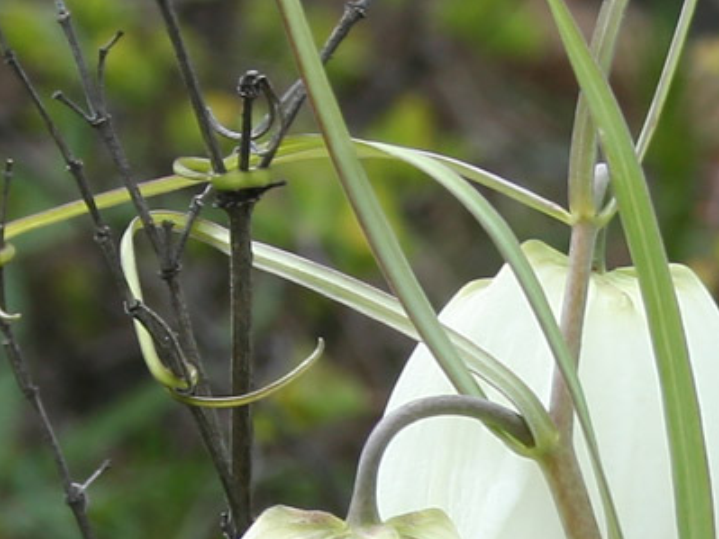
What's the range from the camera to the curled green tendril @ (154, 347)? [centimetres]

approx. 29.6 cm

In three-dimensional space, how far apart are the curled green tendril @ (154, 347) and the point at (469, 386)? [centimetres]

approx. 4.2 cm

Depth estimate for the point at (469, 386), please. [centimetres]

approx. 26.5 cm

